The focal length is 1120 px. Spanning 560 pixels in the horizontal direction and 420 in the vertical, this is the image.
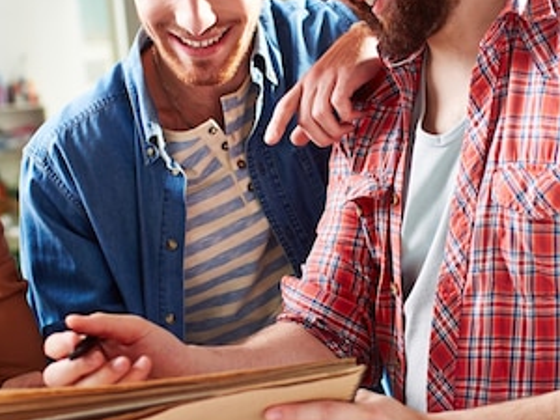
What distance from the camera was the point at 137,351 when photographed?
1368mm

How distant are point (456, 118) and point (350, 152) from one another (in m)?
0.18

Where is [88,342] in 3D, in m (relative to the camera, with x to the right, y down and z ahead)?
(-0.22, 0.15, 1.29)

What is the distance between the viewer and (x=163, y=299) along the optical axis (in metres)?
1.87

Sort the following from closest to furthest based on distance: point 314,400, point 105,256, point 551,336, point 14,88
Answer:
point 314,400
point 551,336
point 105,256
point 14,88

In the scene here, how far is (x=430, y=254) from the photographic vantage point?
151 centimetres

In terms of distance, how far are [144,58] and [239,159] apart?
0.81 ft

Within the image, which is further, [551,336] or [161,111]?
[161,111]

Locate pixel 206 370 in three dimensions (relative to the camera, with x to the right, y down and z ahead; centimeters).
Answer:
(-9, 21, 144)

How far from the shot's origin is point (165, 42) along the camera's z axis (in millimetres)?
1854

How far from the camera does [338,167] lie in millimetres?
1682

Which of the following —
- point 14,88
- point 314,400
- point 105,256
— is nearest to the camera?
point 314,400

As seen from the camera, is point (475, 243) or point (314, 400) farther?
point (475, 243)

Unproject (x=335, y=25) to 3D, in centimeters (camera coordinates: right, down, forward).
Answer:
(10, -34, 208)

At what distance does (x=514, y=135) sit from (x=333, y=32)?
2.31 feet

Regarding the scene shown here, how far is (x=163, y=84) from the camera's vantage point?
197 centimetres

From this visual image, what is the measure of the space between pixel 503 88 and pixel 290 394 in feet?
1.94

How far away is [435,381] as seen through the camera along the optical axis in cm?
148

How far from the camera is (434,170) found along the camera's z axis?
1554 millimetres

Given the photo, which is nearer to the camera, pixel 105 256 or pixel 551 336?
pixel 551 336

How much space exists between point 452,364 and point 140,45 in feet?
2.77

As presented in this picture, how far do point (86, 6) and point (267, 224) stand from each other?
5597 mm

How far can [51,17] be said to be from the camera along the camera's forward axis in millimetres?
7122
